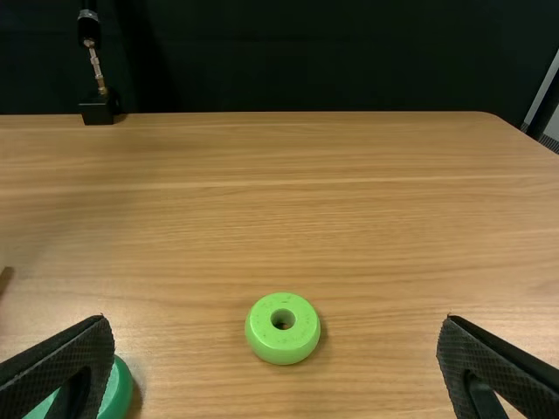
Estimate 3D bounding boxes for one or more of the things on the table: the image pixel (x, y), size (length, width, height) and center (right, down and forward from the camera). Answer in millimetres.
teal green round object: [282, 328]; [50, 49, 22]; [1, 88, 242] mm

